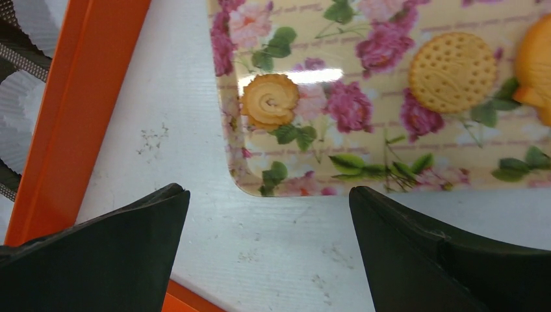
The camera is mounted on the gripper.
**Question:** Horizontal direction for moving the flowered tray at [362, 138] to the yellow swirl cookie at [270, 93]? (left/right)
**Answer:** left

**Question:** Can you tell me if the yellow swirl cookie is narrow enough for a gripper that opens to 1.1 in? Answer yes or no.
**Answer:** no

